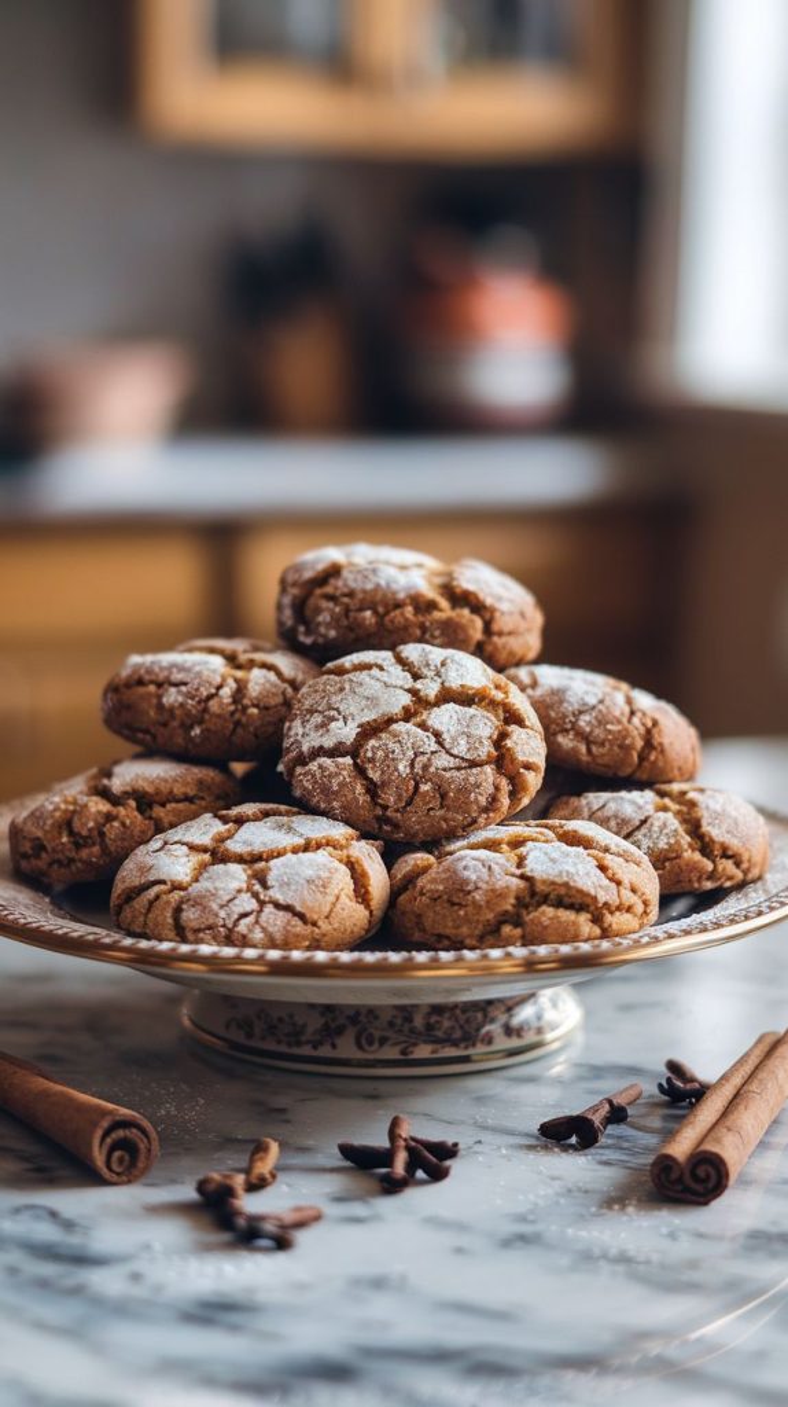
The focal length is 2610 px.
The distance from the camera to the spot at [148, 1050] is sixty-five centimetres.
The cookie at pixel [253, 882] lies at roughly sixty centimetres from the camera.
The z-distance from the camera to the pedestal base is sixty-four centimetres.
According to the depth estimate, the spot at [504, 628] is seventy centimetres from the camera.
